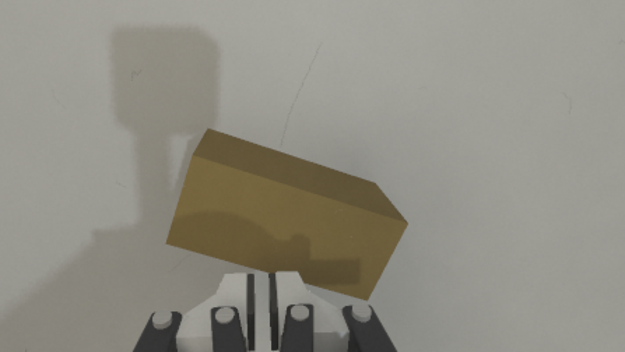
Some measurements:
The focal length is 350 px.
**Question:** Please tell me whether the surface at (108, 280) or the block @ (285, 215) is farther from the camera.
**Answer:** surface at (108, 280)

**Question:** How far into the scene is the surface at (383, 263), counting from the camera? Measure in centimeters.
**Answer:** 15

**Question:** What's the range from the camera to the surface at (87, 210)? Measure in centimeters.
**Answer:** 16

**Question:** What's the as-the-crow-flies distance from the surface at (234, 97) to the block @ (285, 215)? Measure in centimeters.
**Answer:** 6

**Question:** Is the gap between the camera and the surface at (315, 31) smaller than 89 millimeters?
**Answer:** No

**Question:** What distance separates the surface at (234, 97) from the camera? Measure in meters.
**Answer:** 0.15

